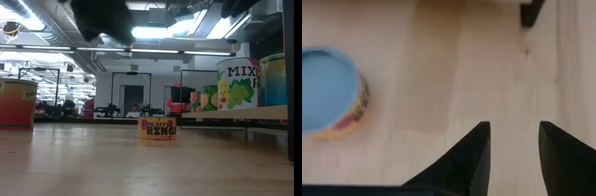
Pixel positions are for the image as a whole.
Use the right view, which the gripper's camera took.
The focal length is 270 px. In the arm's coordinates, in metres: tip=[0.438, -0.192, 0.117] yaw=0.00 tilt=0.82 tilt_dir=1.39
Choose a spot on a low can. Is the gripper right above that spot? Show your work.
Low can: at (315, 91)
Where the gripper would land: (475, 171)
Offset right in the image ≈ -0.122 m
Offset up in the image ≈ 0.049 m
Image right, in the arm's axes = (cos(yaw), sin(yaw)) = (cos(0.00), sin(0.00)) = (1.000, 0.000)
Image up, in the arm's axes = (-sin(yaw), cos(yaw)) = (0.000, 1.000)
Move = offset right × image right + offset up × image up = -0.122 × (1.000, 0.000) + 0.049 × (0.000, 1.000) = (-0.122, 0.049) m
Target = tip + move = (0.438, -0.192) + (-0.122, 0.049) = (0.316, -0.143) m
Distance to move = √((-0.122)² + 0.049²) = 0.131 m
Lined up (within 0.02 m)? 0.131 ≥ 0.02, so no
